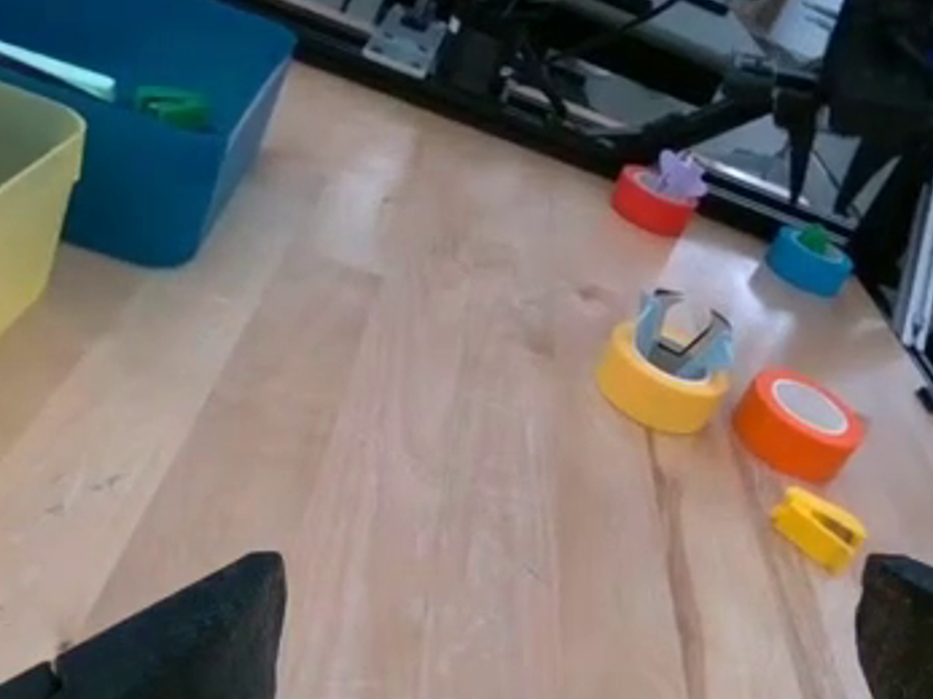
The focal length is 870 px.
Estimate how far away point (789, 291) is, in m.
0.644
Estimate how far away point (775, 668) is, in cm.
31.8
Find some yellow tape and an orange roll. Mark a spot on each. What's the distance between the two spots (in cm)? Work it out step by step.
Yellow tape: at (665, 401), depth: about 41.2 cm
Orange roll: at (794, 423), depth: about 42.4 cm
Offset across the image: about 6.6 cm
Depth offset = 42.4 - 41.2 = 1.2 cm
Distance = sqrt(offset across the image^2 + depth offset^2) = sqrt(6.6^2 + 1.2^2) = 6.7 cm
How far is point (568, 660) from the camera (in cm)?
28.7
